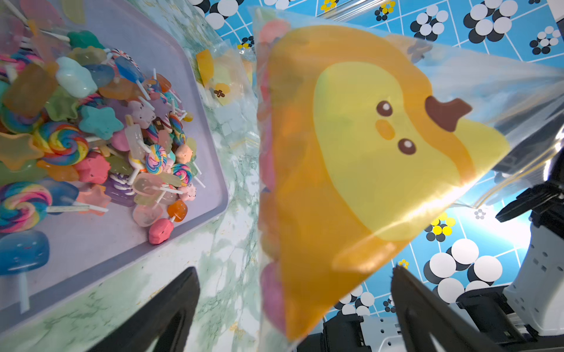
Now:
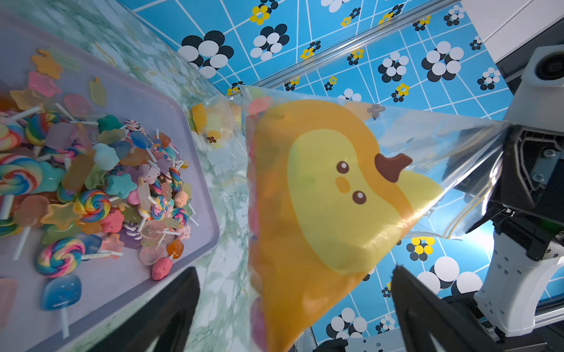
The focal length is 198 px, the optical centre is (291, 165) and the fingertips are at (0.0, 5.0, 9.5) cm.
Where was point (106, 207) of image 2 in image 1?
[82, 148]
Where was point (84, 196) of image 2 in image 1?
[47, 128]
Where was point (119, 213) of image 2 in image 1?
[103, 159]
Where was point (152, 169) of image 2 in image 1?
[144, 108]
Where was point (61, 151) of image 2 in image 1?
[6, 59]
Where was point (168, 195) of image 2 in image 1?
[166, 146]
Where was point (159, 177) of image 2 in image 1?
[155, 122]
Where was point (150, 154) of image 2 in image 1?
[142, 90]
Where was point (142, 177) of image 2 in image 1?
[131, 116]
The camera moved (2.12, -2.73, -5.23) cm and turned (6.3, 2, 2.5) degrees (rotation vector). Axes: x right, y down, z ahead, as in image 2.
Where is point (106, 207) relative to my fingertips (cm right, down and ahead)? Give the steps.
Same point in image 1: (82, 148)
Lens distortion: small
Without the rotation = (82, 148) rotated by (-6.3, -2, -2.5) degrees = (67, 179)
Parallax in x = 67 − 106 = -39 px
Pixels from centre = 67 − 291 = -224 px
Depth = (focal length × move right − pixels from centre × move ahead) / parallax = (198 × 2.12 − (-224) × (-5.23)) / (-39) = (419.76 − 1171.52) / (-39) = -751.76 / (-39) = 19.3 cm
Right of the camera ≈ -18.1 cm
Down from the camera ≈ 3.9 cm
From the fingertips = (right, down, depth) − fingertips = (-18.1, 3.9, 19.3) − (0.0, 5.0, 9.5) = (-18.1, -1.1, 9.8) cm
Would the fingertips close on that exact spot? no
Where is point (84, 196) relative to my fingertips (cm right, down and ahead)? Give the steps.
Same point in image 1: (47, 128)
Lens distortion: small
Without the rotation = (47, 128) rotated by (-6.3, -2, -2.5) degrees = (31, 160)
Parallax in x = 31 − 84 = -53 px
Pixels from centre = 31 − 291 = -260 px
Depth = (focal length × move right − pixels from centre × move ahead) / parallax = (198 × 2.12 − (-260) × (-5.23)) / (-53) = (419.76 − 1359.8) / (-53) = -940.04 / (-53) = 17.7 cm
Right of the camera ≈ -18.6 cm
Down from the camera ≈ 2.6 cm
From the fingertips = (right, down, depth) − fingertips = (-18.6, 2.6, 17.7) − (0.0, 5.0, 9.5) = (-18.6, -2.4, 8.2) cm
Would the fingertips close on that exact spot? no
